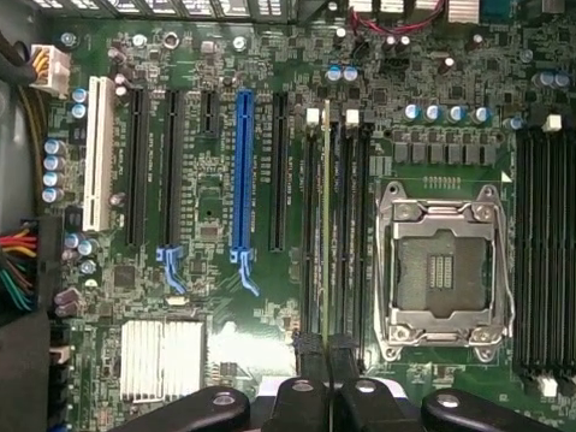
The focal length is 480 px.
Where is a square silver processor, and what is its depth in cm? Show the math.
Position in the image: (441, 280)
Opposite edges: (443, 344), (444, 199)
Apparent size = √((444 - 443)² + (344 - 199)²) = 145 px
Physical size ≈ 8.4 cm
Distance = focal length × physical size / apparent size = 480 × 8.4 / 145 = 27.8 cm
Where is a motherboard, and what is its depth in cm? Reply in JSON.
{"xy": [266, 184], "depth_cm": 28.1}
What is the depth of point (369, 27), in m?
0.282
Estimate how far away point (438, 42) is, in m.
0.286
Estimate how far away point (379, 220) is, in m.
0.278
